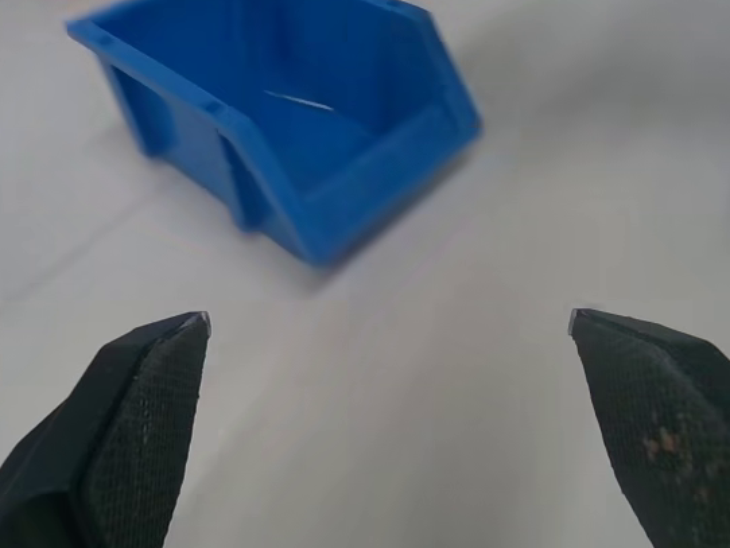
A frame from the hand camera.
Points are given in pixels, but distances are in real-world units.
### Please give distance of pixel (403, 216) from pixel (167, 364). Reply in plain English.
Close to 211 mm.

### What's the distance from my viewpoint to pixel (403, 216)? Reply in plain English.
280 mm from the camera.

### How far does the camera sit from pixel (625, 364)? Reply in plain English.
85 mm.

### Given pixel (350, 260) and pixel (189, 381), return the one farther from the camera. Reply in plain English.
Farther: pixel (350, 260)

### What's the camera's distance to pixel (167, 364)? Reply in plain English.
It's about 80 mm away.

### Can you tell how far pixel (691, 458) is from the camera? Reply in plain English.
It's about 69 mm away.

